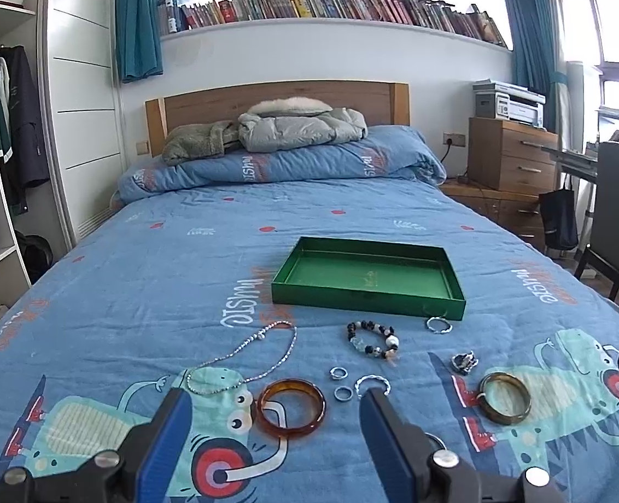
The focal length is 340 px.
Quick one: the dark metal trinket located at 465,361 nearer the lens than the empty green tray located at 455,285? yes
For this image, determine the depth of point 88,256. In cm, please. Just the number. 80
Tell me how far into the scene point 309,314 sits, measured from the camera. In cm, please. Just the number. 49
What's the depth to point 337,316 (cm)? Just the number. 48
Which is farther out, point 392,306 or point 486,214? point 486,214
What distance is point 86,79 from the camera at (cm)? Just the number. 138
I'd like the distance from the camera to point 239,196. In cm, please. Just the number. 128
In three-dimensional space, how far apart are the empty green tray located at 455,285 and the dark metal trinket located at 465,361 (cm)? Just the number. 18
